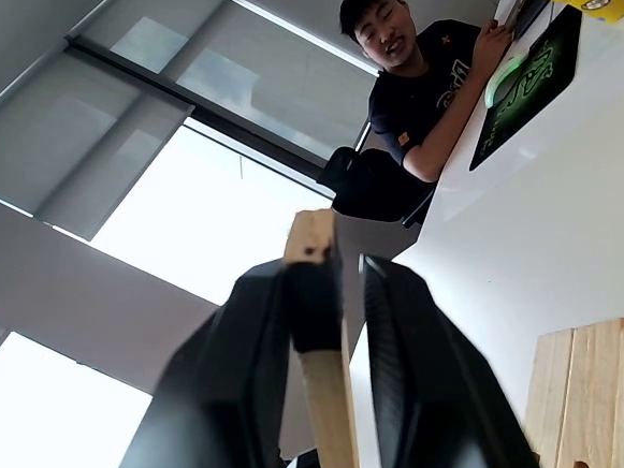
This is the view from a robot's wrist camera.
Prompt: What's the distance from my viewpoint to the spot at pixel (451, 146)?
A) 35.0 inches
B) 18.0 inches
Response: A

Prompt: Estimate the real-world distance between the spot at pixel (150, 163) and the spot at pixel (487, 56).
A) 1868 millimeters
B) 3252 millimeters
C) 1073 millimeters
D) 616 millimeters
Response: A

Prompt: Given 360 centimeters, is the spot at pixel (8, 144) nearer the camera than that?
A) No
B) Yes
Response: B

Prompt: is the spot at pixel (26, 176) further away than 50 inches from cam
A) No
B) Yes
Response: B

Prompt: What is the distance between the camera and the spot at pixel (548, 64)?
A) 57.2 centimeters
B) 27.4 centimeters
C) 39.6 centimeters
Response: A

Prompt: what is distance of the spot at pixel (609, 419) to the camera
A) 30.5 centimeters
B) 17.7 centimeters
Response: B

